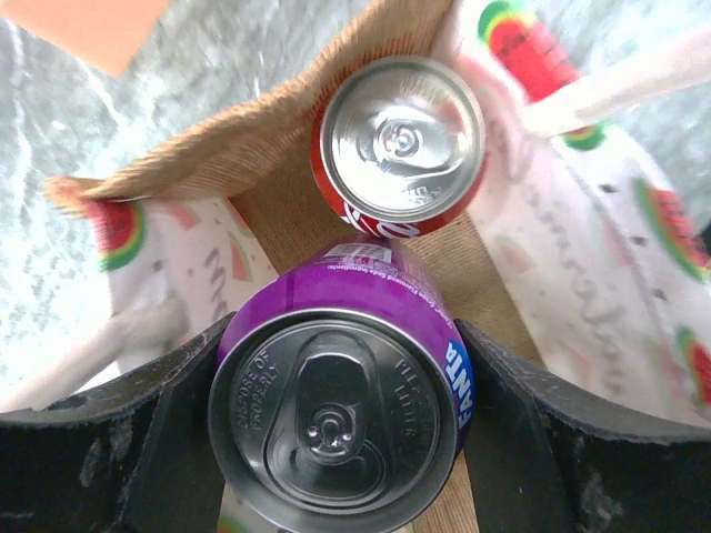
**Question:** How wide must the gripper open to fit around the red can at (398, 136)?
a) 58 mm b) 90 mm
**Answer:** a

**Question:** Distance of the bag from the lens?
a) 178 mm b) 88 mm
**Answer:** a

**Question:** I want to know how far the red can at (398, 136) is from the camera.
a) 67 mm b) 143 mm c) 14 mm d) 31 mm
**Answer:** b

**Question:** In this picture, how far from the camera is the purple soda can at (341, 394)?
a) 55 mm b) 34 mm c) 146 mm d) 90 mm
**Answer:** d

